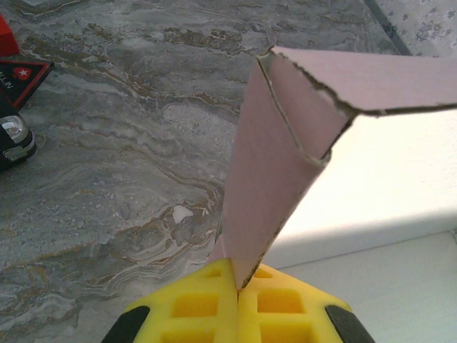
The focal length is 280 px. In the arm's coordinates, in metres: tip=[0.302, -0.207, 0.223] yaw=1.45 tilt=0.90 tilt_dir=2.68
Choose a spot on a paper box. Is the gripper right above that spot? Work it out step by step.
Paper box: at (272, 179)
Spot straight below the gripper: (153, 282)
Error right in the image ≈ -0.011 m, ignoring height (the point only appears right of the landing spot because of the viewpoint)
Error up in the image ≈ 0.017 m
Image right, in the arm's axes = (cos(yaw), sin(yaw)) = (cos(1.45), sin(1.45)) = (0.121, 0.993)
Image up, in the arm's axes = (-sin(yaw), cos(yaw)) = (-0.993, 0.121)
Move = error right × image right + error up × image up = -0.011 × (0.121, 0.993) + 0.017 × (-0.993, 0.121) = (-0.018, -0.009) m
New position = tip + move = (0.302, -0.207) + (-0.018, -0.009) = (0.284, -0.216) m
Length of the move = √((-0.018)² + (-0.009)²) = 0.02012 m
Lined up (within 0.02 m)? 0.02012 ≥ 0.02, so no
